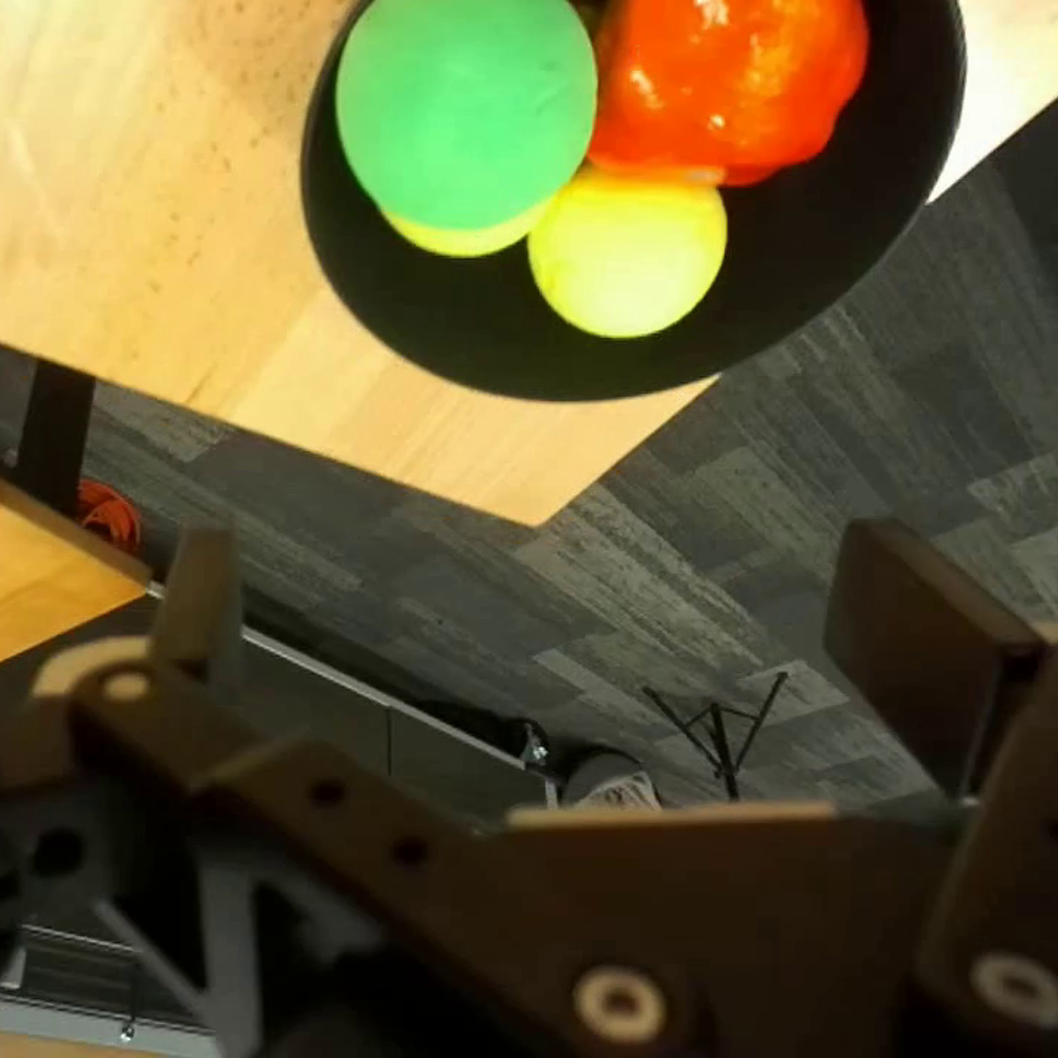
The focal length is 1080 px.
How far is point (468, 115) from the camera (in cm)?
25.2
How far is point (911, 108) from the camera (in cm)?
27.9
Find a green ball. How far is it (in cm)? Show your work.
Pixel: (469, 71)
Edge pixels: (337, 115), (594, 115)
Size in the image = 594 − 337 = 257 px
Actual size ≈ 6.2 cm
Distance from the camera = focal length × actual size ÷ size in the image = 1080 × 6.2 ÷ 257 = 26.1 cm
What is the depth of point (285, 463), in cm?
181.7
